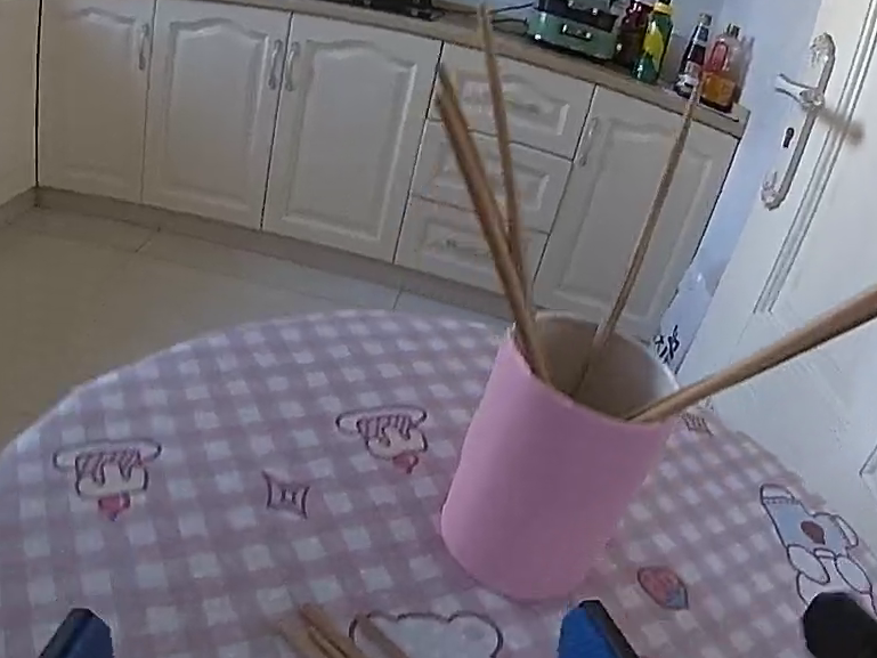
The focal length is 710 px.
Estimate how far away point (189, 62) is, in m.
1.70
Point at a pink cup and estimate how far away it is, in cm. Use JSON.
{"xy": [549, 473], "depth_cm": 26.2}
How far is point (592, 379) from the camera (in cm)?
29.6
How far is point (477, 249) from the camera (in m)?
1.85
